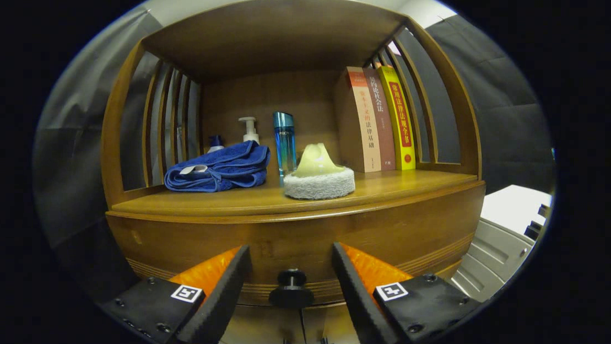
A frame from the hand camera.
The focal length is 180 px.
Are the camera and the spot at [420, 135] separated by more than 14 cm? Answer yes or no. Yes.
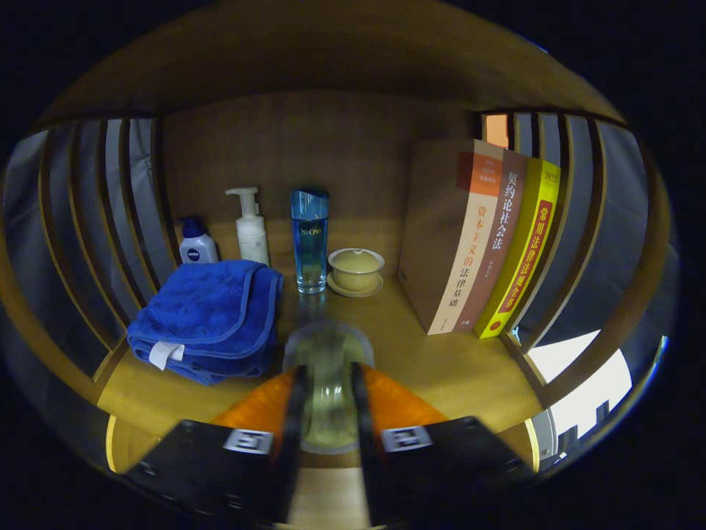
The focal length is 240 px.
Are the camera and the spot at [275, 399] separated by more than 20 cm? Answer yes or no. No.
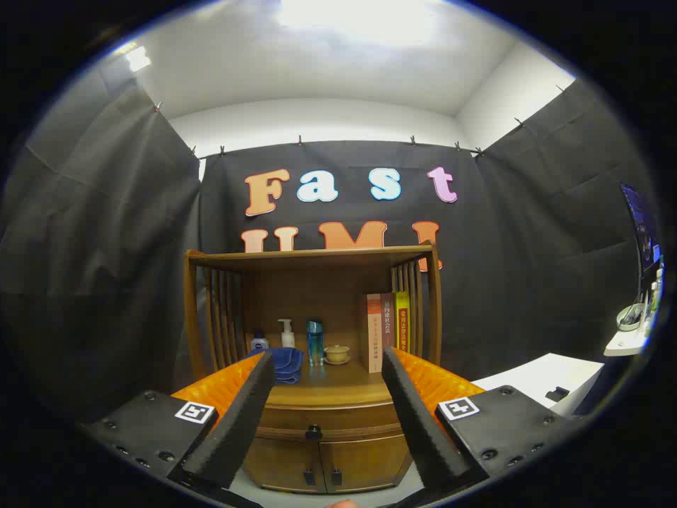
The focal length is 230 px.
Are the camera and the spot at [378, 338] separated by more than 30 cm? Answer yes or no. Yes.
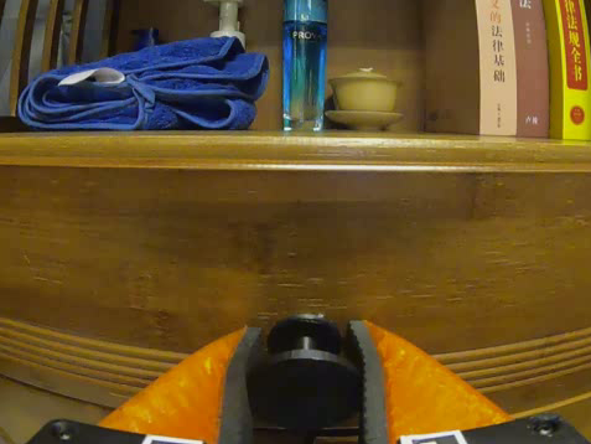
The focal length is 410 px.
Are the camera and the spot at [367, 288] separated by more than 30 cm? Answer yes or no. No.
